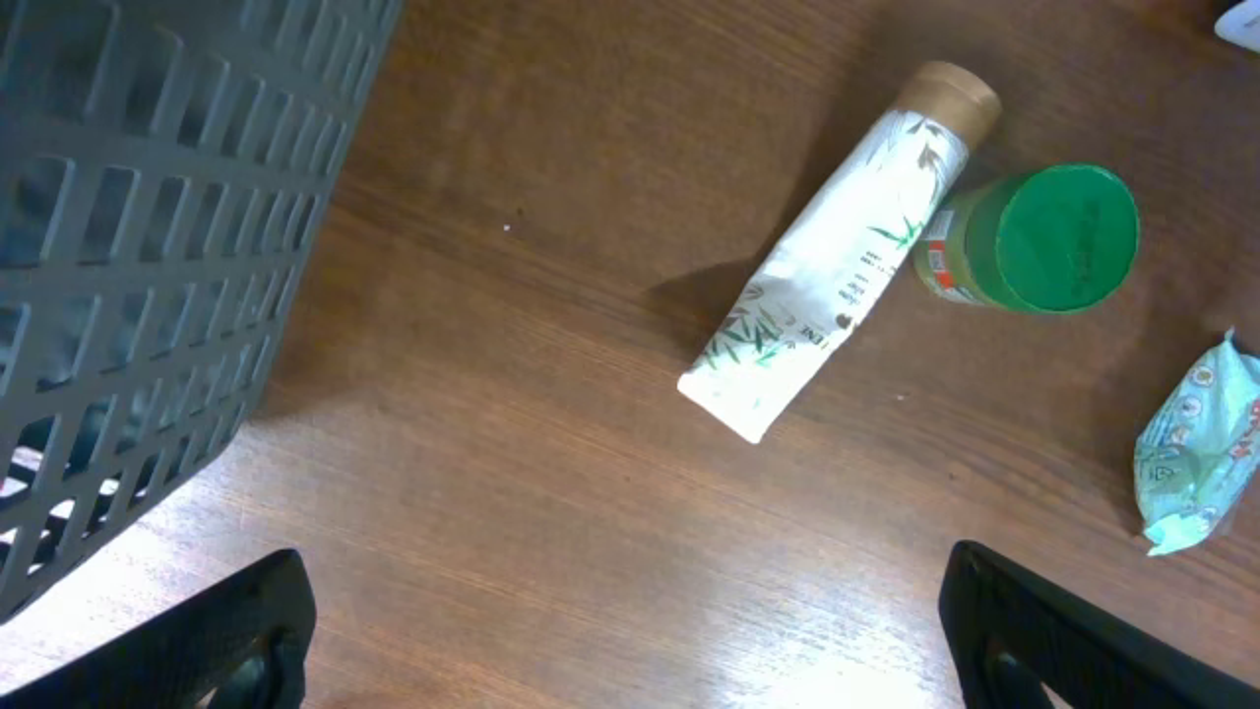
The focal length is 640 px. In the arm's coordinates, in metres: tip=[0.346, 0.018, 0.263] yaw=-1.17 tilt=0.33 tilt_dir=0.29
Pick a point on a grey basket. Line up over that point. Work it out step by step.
Grey basket: at (182, 105)
Where the gripper would land: (612, 354)
Gap right in the picture: about -0.122 m
Gap up in the picture: about 0.092 m
Picture right, in the arm's axes = (cos(yaw), sin(yaw)) = (cos(-1.17), sin(-1.17)) = (0.390, -0.921)
Picture up, in the arm's axes = (-sin(yaw), cos(yaw)) = (0.921, 0.390)
Move = gap right * picture right + gap up * picture up = -0.122 * (0.390, -0.921) + 0.092 * (0.921, 0.390) = (0.037, 0.148) m
New position = tip + move = (0.346, 0.018) + (0.037, 0.148) = (0.383, 0.166) m
Distance to move = sqrt(0.037^2 + 0.148^2) = 0.153 m
Lined up before the move (within 0.02 m)? 0.153 >= 0.02, so no
